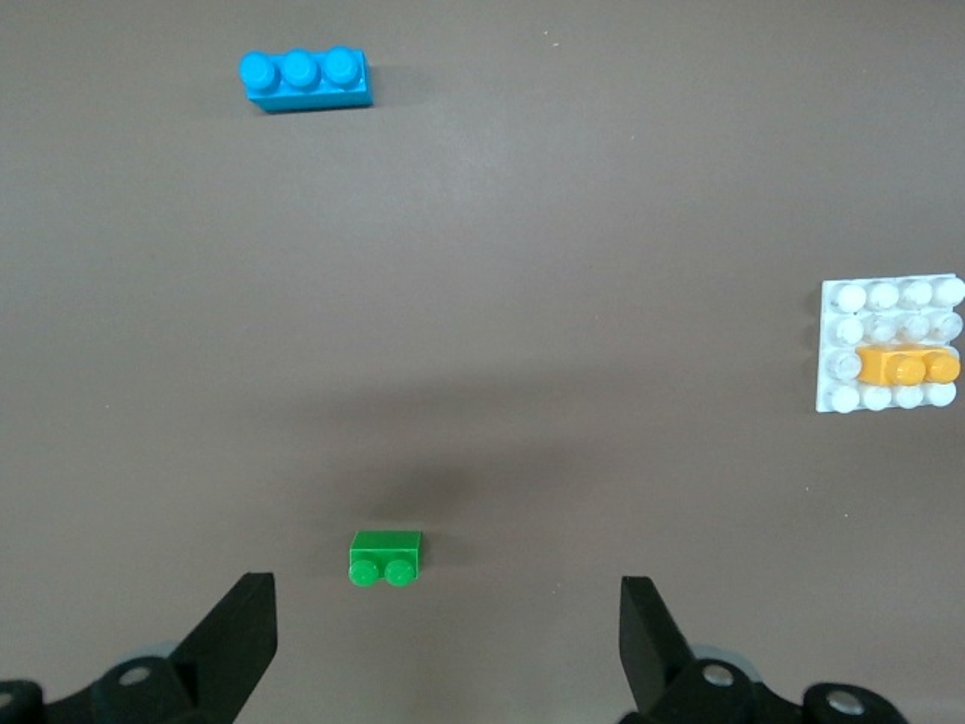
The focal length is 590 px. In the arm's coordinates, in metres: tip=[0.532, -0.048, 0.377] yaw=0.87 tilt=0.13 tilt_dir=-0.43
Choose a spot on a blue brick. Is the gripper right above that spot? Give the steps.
Blue brick: pixel (305, 80)
Where the gripper would land: (461, 348)
Error right in the image ≈ -0.113 m
Error up in the image ≈ 0.222 m
Image right, in the arm's axes = (cos(yaw), sin(yaw)) = (cos(0.87), sin(0.87)) = (0.645, 0.764)
Image up, in the arm's axes = (-sin(yaw), cos(yaw)) = (-0.764, 0.645)
Move = error right · image right + error up · image up = -0.113 · (0.645, 0.764) + 0.222 · (-0.764, 0.645) = (-0.242, 0.057) m
Goal = tip + move = (0.532, -0.048) + (-0.242, 0.057) = (0.290, 0.009) m
Distance to move = √((-0.242)² + 0.057²) = 0.249 m
Lined up (within 0.02 m)? 0.249 ≥ 0.02, so no
